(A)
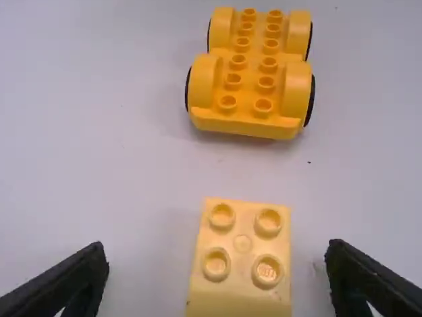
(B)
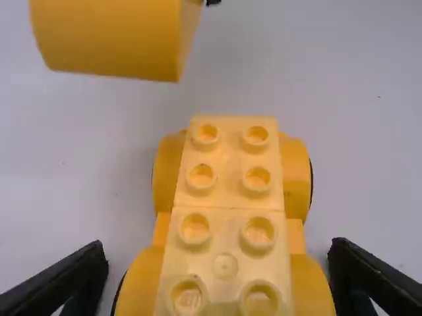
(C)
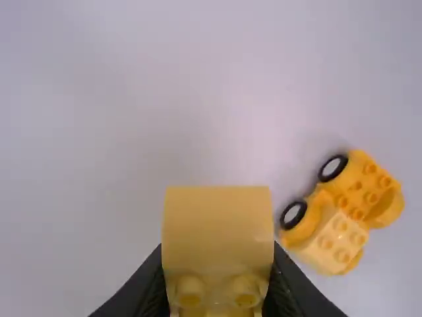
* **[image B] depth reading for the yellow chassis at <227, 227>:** 68 millimeters.
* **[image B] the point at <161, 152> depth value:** 94 millimeters.
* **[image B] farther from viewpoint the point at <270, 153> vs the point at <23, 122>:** The point at <23, 122>.
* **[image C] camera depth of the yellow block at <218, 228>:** 74 millimeters.
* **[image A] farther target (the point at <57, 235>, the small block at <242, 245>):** The point at <57, 235>.
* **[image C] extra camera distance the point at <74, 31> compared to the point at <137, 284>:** 136 millimeters.
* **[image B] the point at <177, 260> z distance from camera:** 64 millimeters.
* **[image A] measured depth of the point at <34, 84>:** 172 millimeters.
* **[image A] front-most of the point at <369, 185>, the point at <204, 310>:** The point at <204, 310>.
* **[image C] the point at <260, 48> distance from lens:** 204 millimeters.
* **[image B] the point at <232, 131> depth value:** 88 millimeters.
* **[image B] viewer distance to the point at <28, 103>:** 162 millimeters.
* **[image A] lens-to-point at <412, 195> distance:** 116 millimeters.
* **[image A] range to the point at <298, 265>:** 102 millimeters.
